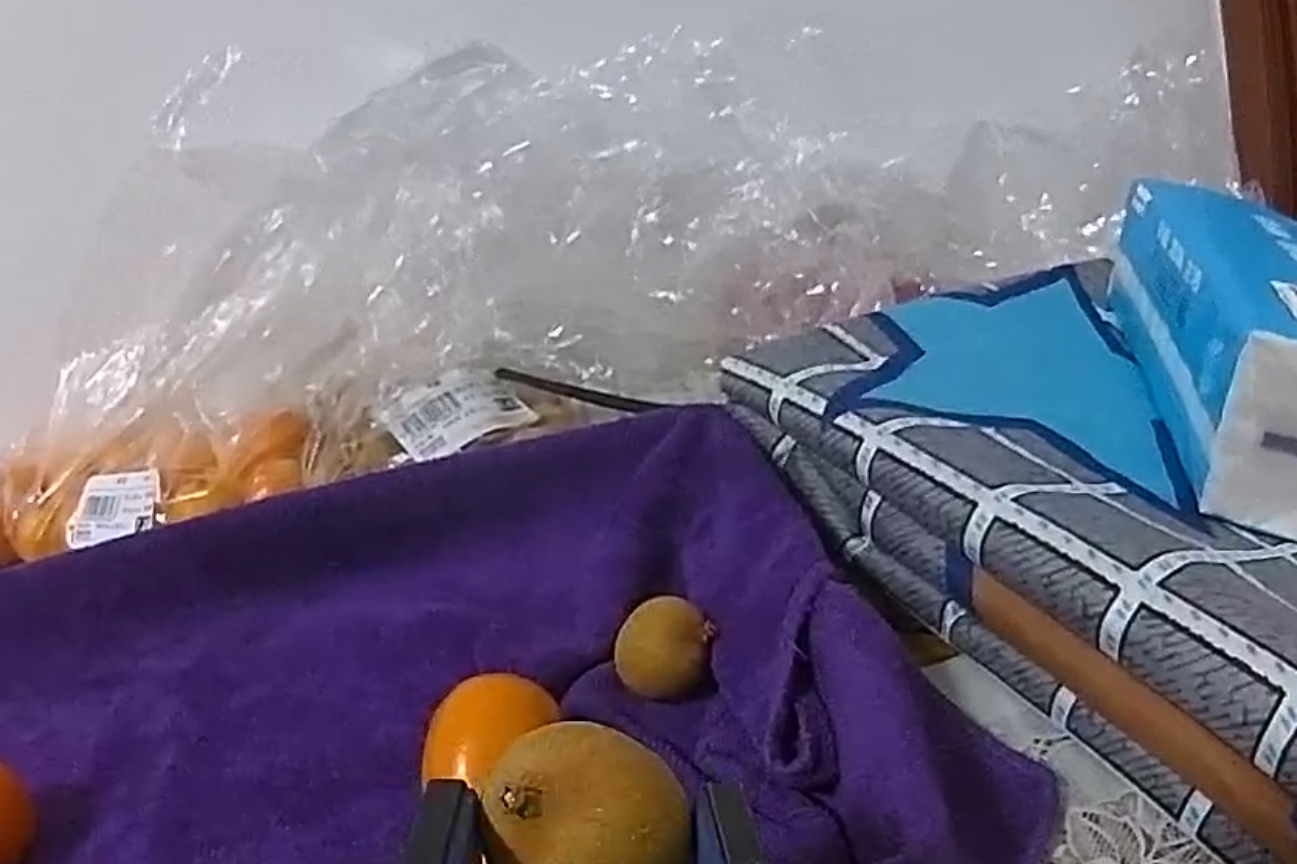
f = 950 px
- Not the length, the width: how wide is the small brown fruit @ (664, 641) (m)?
- 0.023 meters
- Is the small brown fruit @ (664, 641) farther from the camera than the brownish fruit @ (587, 816), or is it the other way around?
- the small brown fruit
